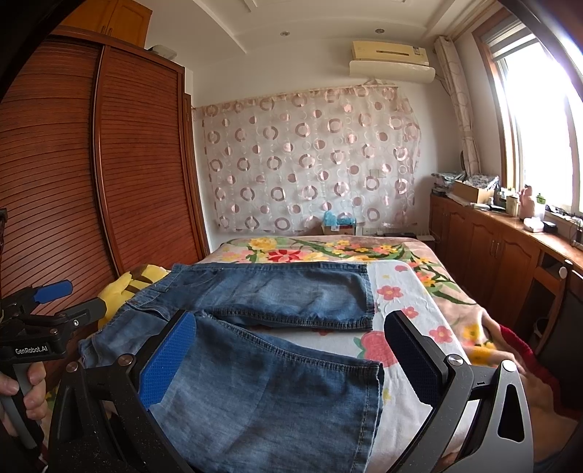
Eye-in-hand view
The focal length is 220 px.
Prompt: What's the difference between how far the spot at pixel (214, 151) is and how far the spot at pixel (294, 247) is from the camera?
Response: 96 centimeters

